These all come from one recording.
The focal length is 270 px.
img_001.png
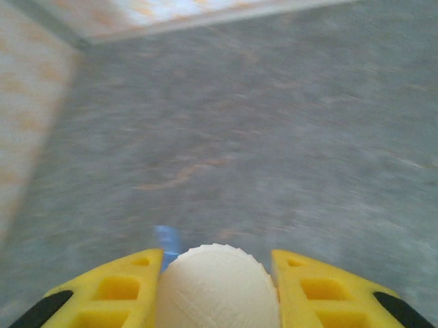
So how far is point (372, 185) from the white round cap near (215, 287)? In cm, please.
about 25.7 centimetres
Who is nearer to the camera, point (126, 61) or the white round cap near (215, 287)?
the white round cap near (215, 287)
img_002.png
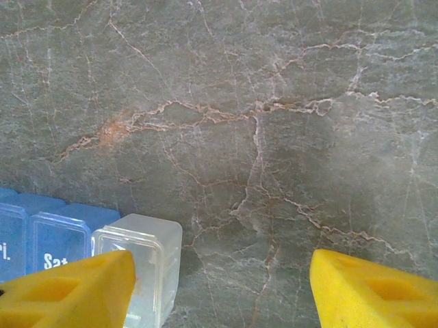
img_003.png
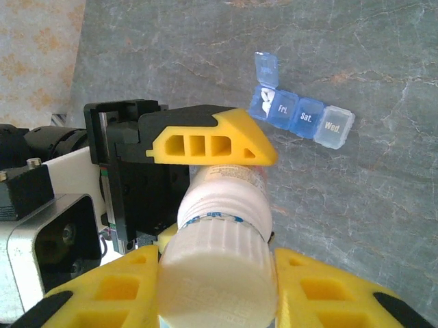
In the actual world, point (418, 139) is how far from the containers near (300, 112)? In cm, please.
about 11.1 centimetres
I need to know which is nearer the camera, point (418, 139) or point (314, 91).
point (418, 139)
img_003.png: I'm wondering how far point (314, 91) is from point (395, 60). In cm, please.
about 7.8 centimetres
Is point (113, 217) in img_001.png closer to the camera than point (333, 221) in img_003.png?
no
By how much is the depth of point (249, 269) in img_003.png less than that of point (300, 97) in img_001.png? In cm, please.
27.2 centimetres
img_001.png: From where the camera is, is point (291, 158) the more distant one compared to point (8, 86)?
no
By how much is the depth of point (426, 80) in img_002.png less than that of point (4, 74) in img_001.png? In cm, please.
53.4 centimetres
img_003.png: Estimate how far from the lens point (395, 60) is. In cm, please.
about 25.0 centimetres
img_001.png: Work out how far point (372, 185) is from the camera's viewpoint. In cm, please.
about 27.6 centimetres
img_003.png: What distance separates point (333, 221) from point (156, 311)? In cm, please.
about 27.8 centimetres
